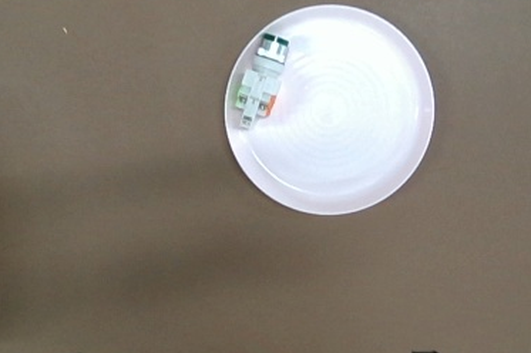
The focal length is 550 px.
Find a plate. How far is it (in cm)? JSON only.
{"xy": [343, 138], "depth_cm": 50.3}
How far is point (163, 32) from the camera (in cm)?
49.9
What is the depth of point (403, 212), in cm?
51.3
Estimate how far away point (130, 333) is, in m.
0.54
